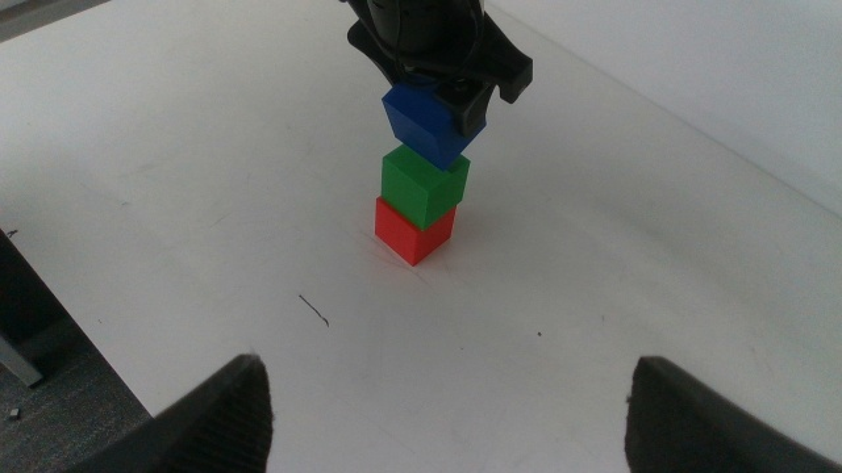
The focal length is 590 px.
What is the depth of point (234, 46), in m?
0.680
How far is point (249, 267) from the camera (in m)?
0.504
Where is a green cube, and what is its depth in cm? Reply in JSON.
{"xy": [422, 189], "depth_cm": 44.4}
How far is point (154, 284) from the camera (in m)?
0.486
